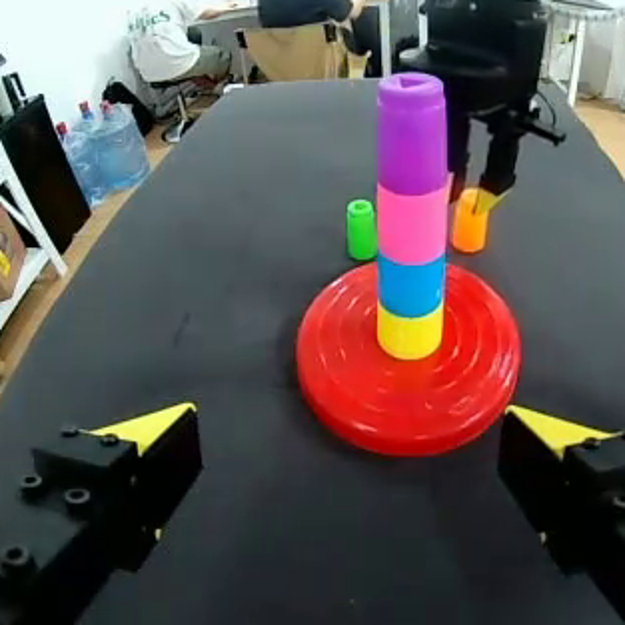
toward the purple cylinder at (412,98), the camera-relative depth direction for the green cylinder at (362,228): closer
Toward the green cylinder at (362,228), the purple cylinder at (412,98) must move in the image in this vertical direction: down.
